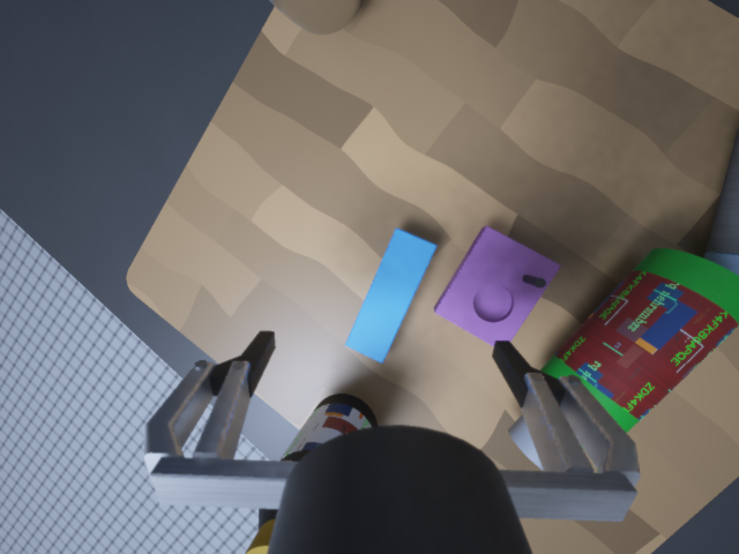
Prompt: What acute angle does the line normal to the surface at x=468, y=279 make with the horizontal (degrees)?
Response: 90 deg

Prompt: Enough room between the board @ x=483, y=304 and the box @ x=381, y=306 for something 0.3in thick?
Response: yes

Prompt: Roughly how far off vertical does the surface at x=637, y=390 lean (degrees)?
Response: 87 deg

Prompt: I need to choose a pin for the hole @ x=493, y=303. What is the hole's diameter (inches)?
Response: 0.9in

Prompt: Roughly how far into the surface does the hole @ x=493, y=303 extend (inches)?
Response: 0.2in

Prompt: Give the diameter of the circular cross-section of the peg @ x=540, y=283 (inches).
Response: 0.2in

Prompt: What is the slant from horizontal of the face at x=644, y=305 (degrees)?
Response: 51 deg

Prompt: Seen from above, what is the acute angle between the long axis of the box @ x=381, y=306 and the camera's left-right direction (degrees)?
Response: 66 deg

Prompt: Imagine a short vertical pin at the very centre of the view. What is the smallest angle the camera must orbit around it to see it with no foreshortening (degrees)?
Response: 79 deg

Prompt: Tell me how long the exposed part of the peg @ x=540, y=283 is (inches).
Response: 0.9in

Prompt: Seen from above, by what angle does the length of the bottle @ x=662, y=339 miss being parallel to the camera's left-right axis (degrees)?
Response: 53 deg

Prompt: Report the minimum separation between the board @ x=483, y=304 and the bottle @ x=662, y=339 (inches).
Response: 0.9in

